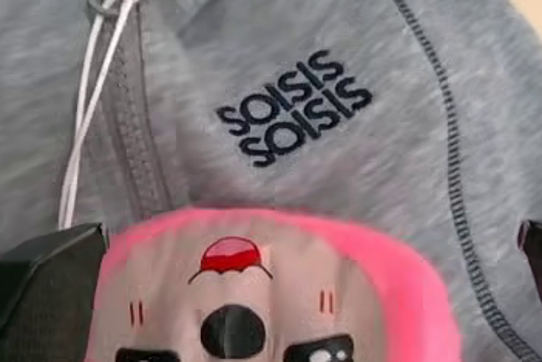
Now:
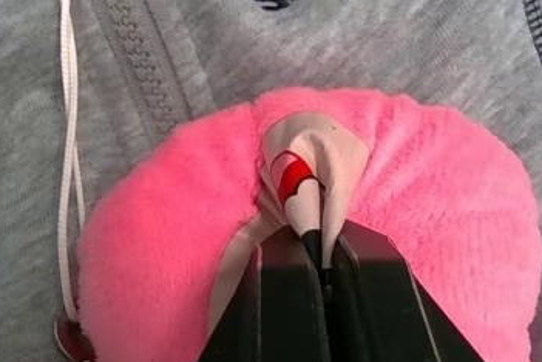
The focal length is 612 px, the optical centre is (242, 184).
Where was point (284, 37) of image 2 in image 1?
[267, 189]
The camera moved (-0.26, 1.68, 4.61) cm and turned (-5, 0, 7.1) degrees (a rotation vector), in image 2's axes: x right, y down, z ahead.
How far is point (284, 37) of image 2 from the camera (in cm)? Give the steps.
Same point in image 1: (267, 189)
Lens distortion: small
Without the rotation = (267, 189) rotated by (5, 0, -7.1) degrees = (264, 132)
Shift in y = 132 − 37 = 95 px
Pixels from centre = 132 − 184 = -52 px
Depth = (focal length × move down − pixels from centre × move ahead) / shift = (612 × 1.68 − (-52) × 4.61) / 95 = (1028.16 − (-239.72)) / 95 = 1267.88 / 95 = 13.3 cm
